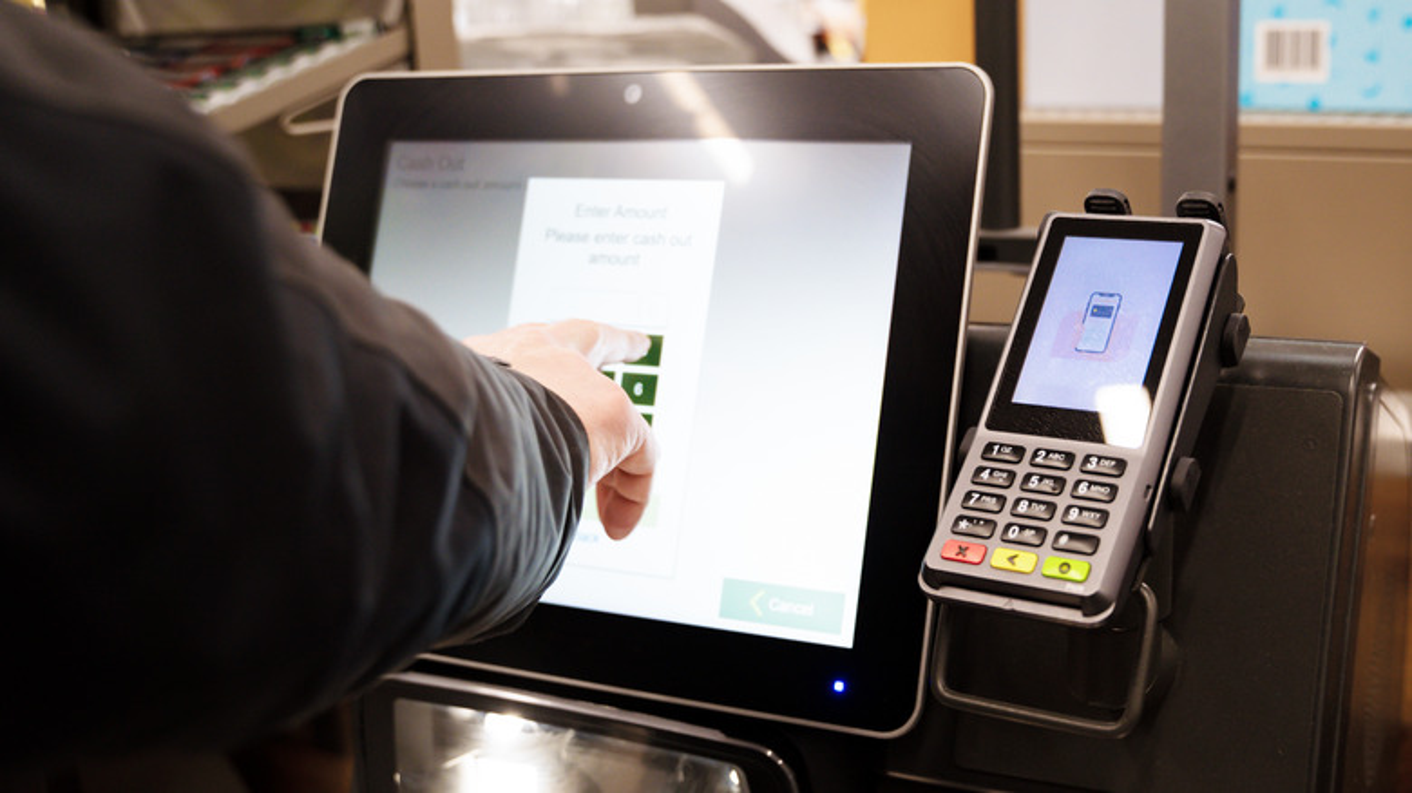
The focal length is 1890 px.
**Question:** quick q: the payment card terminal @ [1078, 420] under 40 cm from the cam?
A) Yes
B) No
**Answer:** B)

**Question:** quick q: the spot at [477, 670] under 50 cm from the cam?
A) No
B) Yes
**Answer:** A)

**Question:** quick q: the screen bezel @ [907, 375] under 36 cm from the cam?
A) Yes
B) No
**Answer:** B)

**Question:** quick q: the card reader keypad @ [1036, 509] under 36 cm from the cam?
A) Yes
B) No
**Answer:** B)

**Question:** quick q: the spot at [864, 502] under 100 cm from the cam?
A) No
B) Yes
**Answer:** B)

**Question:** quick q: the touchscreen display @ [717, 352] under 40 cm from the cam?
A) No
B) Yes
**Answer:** A)

